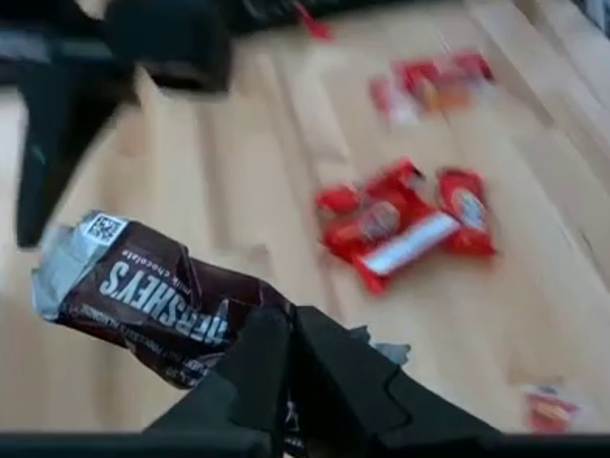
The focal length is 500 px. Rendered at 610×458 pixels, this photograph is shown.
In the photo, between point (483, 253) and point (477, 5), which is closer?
point (483, 253)

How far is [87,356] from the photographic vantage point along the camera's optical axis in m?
0.347

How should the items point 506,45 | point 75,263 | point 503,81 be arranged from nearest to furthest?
point 75,263, point 503,81, point 506,45

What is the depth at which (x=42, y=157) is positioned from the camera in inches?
7.15

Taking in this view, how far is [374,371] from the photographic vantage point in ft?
0.246

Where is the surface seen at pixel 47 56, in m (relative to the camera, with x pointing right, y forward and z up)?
(-0.093, 0.172, 0.062)

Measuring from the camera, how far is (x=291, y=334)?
9.2 centimetres

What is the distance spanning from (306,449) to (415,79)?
1.464 feet

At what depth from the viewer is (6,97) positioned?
528 mm

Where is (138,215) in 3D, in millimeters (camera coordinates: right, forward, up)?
(-144, 422, 12)

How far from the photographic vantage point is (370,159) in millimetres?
446

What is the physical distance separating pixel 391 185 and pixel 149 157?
8.81 inches

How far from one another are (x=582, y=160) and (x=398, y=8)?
26.5 centimetres

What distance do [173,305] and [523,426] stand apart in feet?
0.915

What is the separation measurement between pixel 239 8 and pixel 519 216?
14.33 inches

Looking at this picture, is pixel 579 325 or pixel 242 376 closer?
pixel 242 376

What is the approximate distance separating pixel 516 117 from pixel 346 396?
1.486ft

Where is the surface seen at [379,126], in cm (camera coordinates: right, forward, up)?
(6.6, 46.9, 9.3)

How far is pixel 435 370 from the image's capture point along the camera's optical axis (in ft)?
1.101

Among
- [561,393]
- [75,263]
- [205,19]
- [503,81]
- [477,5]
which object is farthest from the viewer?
[477,5]

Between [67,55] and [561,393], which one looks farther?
[561,393]

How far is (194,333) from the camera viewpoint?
107 mm

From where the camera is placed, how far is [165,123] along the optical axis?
0.489 meters
